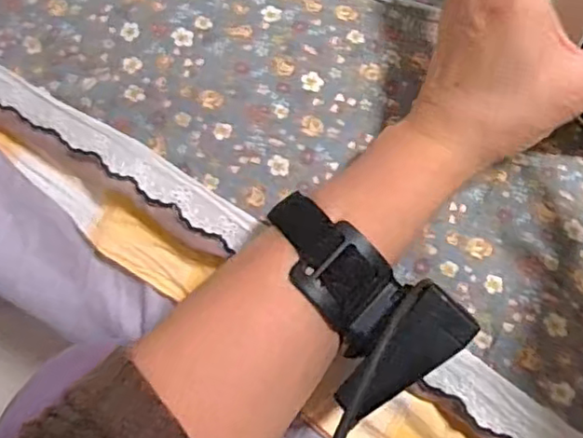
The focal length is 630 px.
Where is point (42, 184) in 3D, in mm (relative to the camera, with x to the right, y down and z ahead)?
(-160, -25, 423)

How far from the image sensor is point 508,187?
13.80 inches

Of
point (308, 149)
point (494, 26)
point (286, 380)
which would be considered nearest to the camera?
point (494, 26)

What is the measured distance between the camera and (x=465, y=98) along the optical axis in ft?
0.90

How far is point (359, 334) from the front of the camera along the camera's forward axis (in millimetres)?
293

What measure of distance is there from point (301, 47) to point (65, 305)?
0.752 feet

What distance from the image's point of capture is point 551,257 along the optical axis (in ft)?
1.10

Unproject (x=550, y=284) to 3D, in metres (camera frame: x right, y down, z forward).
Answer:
(0.137, 0.033, 0.329)

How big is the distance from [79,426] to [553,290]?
231 mm

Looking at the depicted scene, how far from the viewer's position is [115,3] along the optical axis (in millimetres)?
370

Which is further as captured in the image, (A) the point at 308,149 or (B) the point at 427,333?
(A) the point at 308,149

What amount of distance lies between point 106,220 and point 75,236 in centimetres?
2.9

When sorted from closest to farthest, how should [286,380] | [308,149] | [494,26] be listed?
[494,26]
[286,380]
[308,149]

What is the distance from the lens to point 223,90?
13.98 inches

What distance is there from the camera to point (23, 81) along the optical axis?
0.39 m

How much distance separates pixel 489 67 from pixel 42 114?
26.9 centimetres

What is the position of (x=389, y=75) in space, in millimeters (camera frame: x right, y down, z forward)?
(58, -85, 355)

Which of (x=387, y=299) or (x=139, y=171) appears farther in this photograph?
(x=139, y=171)

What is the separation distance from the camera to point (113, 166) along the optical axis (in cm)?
37.8

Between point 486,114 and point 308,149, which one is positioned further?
point 308,149

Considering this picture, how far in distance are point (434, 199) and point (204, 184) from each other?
13.6 centimetres

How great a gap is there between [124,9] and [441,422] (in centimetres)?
30.0

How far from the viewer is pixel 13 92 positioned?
0.40m
